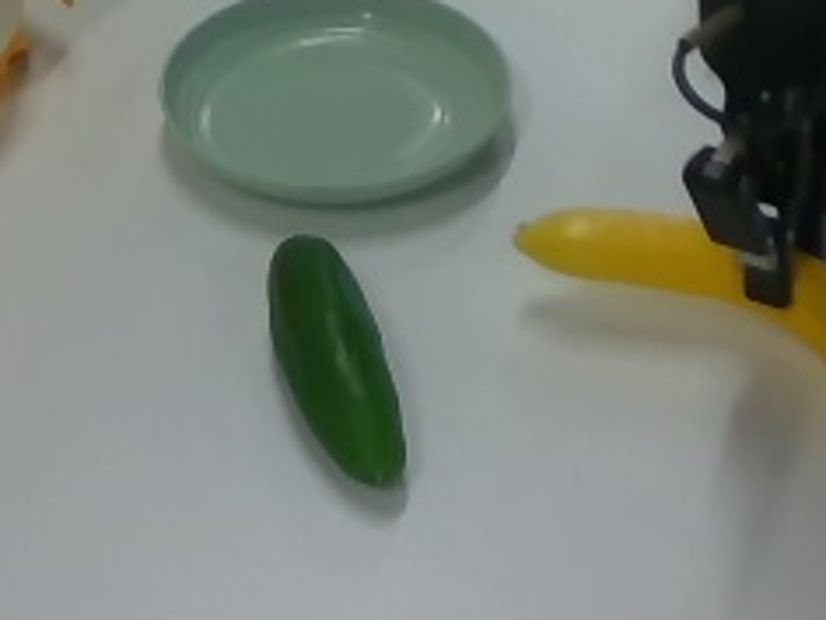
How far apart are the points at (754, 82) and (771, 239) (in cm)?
8.2
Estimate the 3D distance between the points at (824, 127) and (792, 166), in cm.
3.1
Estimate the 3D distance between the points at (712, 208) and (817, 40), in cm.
9.1
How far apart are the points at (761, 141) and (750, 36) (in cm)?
5.0
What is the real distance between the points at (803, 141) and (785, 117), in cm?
1.3
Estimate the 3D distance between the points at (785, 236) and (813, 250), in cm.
4.9
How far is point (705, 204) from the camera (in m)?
0.958
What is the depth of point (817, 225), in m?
1.014
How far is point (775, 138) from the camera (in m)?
0.952
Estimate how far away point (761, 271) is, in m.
0.995
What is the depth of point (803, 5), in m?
0.911
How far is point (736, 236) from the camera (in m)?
0.976
